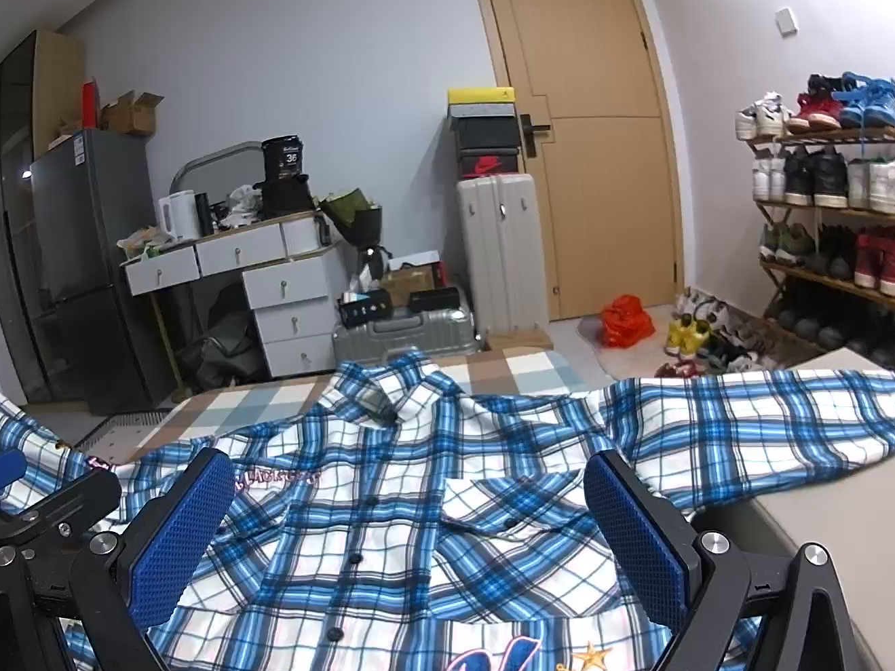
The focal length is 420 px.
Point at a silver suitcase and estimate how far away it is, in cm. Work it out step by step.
Position in the image: (499, 209)
Endpoints: (467, 259), (542, 250)
Apparent size = √((542 − 467)² + (259 − 250)²) = 76 px
Real size ≈ 27.6 cm
Depth = focal length × real size / apparent size = 420 × 27.6 / 76 = 152.5 cm
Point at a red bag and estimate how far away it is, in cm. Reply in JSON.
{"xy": [627, 322], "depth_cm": 159.1}
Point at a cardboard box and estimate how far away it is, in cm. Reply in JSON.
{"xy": [133, 114], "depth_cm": 155.6}
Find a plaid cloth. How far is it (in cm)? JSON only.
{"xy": [408, 570], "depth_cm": 28.0}
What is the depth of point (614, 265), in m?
1.833
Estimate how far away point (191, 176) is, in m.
1.743
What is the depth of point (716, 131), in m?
1.311
